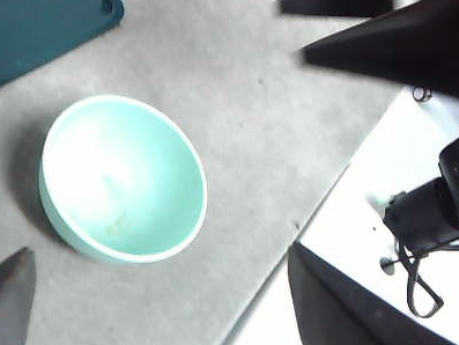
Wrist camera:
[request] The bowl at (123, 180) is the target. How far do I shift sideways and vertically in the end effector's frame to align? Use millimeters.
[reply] 33 mm to the left, then 107 mm down
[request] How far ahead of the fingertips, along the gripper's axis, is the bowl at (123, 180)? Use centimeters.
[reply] 27 cm
